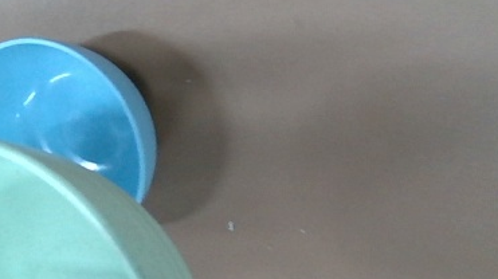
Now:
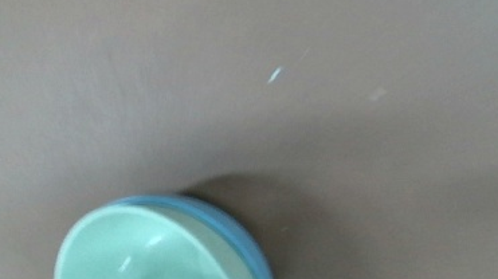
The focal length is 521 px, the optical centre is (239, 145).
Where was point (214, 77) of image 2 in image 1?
out of view
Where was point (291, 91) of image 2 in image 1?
out of view
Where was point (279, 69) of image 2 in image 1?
out of view
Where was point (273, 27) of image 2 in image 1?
out of view
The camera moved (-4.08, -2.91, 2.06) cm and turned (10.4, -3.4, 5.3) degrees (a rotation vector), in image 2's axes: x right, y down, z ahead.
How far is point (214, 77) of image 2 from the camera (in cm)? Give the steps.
Same point in image 1: out of view, so can't triangulate
Estimated depth ≈ 30.9 cm
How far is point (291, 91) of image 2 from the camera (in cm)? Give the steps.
Same point in image 1: out of view, so can't triangulate
Estimated depth ≈ 29.4 cm
